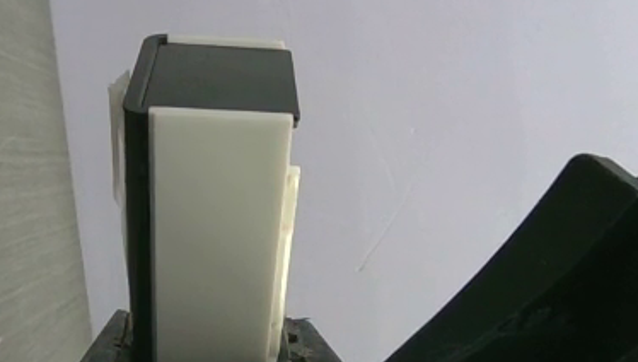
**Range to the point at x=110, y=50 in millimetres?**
818 mm or so.

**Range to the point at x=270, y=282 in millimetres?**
106 mm or so.

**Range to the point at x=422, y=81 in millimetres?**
857 mm or so.

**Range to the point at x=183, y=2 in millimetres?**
828 mm or so.

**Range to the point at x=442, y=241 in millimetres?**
862 mm or so.

